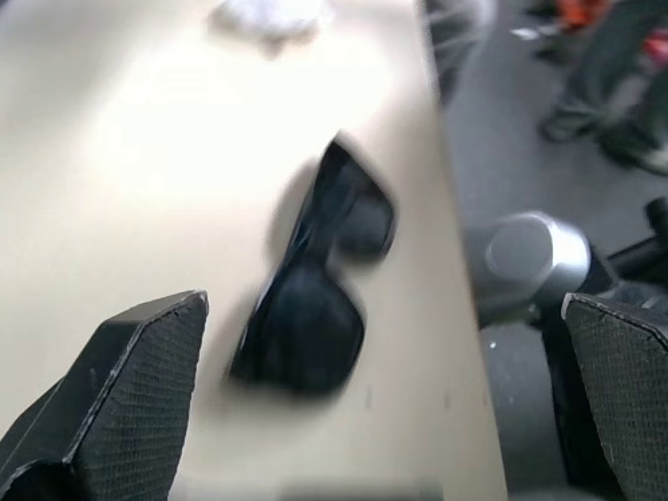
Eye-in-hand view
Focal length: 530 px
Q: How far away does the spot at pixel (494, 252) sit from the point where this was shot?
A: That's 44.7 cm.
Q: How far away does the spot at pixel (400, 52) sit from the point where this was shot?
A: That's 34.9 cm.
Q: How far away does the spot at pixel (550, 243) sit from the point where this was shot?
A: That's 42.8 cm.
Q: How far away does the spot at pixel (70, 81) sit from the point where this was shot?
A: That's 26.5 cm.
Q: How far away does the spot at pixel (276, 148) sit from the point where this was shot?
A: That's 27.7 cm.
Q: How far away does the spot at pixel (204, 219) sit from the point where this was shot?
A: That's 24.3 cm.
